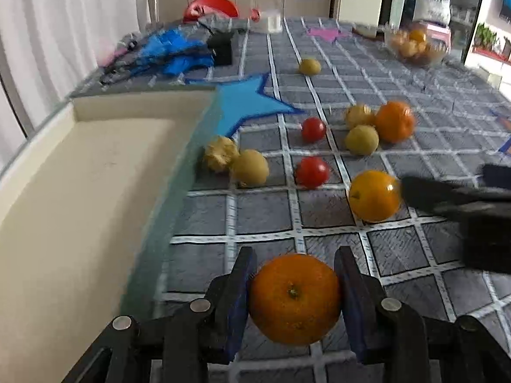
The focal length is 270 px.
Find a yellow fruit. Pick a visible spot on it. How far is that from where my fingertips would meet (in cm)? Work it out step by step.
Where the fingertips would meet: at (294, 257), depth ≈ 13.1 cm
Yellow fruit: at (362, 139), depth ≈ 21.2 cm
Forward = object depth − fingertip depth = 21.2 − 13.1 = 8.1 cm
Right of the fingertips ≈ 5.6 cm
Down from the fingertips ≈ -7.4 cm
Total distance = √(forward² + right² + down²) = √(8.1² + 5.6² + (-7.4)²) = 12.3 cm
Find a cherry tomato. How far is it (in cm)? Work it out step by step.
Pixel: (312, 172)
Edge pixels: (295, 172), (329, 172)
Size in pixels = 329 − 295 = 34 px
Real size ≈ 2.4 cm
Depth = focal length × real size / size in pixels = 270 × 2.4 / 34 = 19.1 cm
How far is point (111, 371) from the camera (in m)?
0.044
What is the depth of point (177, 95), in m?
0.233
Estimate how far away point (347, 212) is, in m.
0.180
